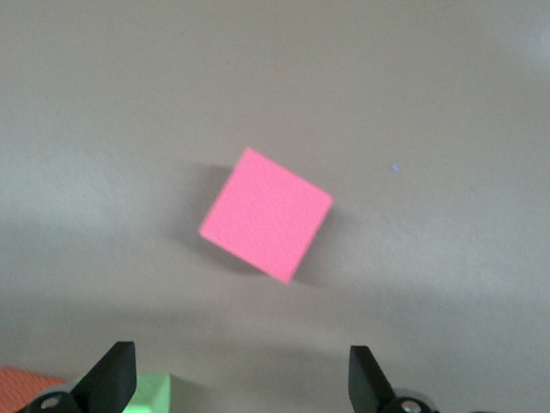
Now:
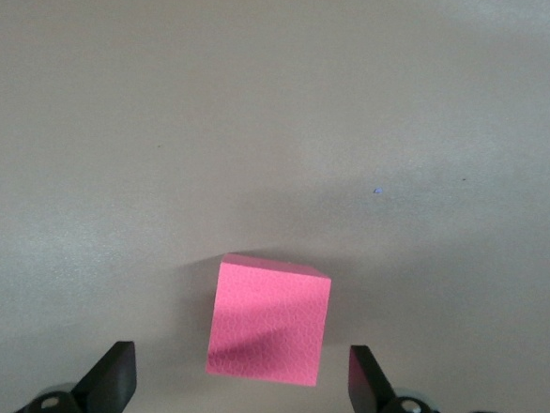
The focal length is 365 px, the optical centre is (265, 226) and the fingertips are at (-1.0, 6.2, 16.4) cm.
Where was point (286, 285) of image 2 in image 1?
[293, 187]
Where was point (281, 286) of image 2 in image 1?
[288, 186]
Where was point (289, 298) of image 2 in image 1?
[292, 198]
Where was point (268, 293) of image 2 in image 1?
[276, 187]
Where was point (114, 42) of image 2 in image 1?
out of view
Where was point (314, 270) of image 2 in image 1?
[320, 188]
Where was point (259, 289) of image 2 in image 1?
[269, 180]
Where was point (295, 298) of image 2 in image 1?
[296, 200]
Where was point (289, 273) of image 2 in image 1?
[299, 179]
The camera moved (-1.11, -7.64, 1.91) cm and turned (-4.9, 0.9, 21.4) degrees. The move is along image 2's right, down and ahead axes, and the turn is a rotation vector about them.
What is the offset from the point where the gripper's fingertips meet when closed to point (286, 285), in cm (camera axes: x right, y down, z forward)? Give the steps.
In image 1: (293, 187)
Lens distortion: small
Corrected for the turn = (293, 187) rotated by (4.9, -0.9, -21.4) degrees = (266, 149)
Parallax in y = 149 − 285 = -136 px
Pixels from centre = 149 − 226 = -77 px
Depth = (focal length × move down − pixels from centre × move ahead) / parallax = (365 × (-7.64) − (-77) × 1.91) / (-136) = (-2788.6 − (-147.07)) / (-136) = -2641.53 / (-136) = 19.4 cm
Right of the camera = (x − centre x) × depth / focal length = (286 − 265) × 19.4 / 365 = 1.1 cm
Down from the camera = (y − centre y) × depth / focal length = (285 − 226) × 19.4 / 365 = 3.1 cm
From the fingertips = (right, down, depth) − fingertips = (1.1, 3.1, 19.4) − (-1.0, 6.2, 16.4) = (2.1, -3.1, 3.0) cm
If I closed now, would that point be between the fingertips? no
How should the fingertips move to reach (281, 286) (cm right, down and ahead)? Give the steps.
In image 1: (288, 186)
Lens distortion: small
Corrected for the turn = (288, 186) rotated by (4.9, -0.9, -21.4) degrees = (260, 150)
Parallax in y = 150 − 286 = -136 px
Pixels from centre = 150 − 226 = -76 px
Depth = (focal length × move down − pixels from centre × move ahead) / parallax = (365 × (-7.64) − (-76) × 1.91) / (-136) = (-2788.6 − (-145.16)) / (-136) = -2643.44 / (-136) = 19.4 cm
Right of the camera = (x − centre x) × depth / focal length = (281 − 265) × 19.4 / 365 = 0.9 cm
Down from the camera = (y − centre y) × depth / focal length = (286 − 226) × 19.4 / 365 = 3.2 cm
From the fingertips = (right, down, depth) − fingertips = (0.9, 3.2, 19.4) − (-1.0, 6.2, 16.4) = (1.9, -3.0, 3.0) cm
If I closed now, would that point be between the fingertips? no
